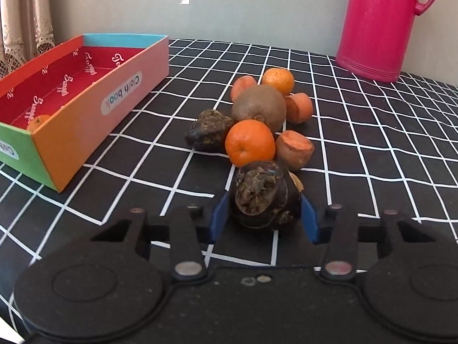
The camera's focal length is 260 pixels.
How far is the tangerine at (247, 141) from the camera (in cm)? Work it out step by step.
Real size ≈ 3.7 cm
Endpoints: (225, 147), (273, 136)
Size in pixels = sqrt((273 - 225)^2 + (147 - 136)^2) = 49 px
Distance from the camera = focal length * real size / size in pixels = 260 * 3.7 / 49 = 19.6 cm
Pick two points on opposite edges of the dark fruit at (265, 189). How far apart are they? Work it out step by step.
Real size ≈ 4.0 cm
Endpoints: (265, 161), (265, 228)
Size in pixels = 228 - 161 = 67 px
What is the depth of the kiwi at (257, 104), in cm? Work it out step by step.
Real size ≈ 4.7 cm
Endpoints: (236, 98), (286, 114)
Size in pixels = sqrt((286 - 236)^2 + (114 - 98)^2) = 52 px
Distance from the camera = focal length * real size / size in pixels = 260 * 4.7 / 52 = 23.5 cm
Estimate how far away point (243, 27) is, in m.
0.52
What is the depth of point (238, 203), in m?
0.14
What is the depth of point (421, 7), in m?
0.35
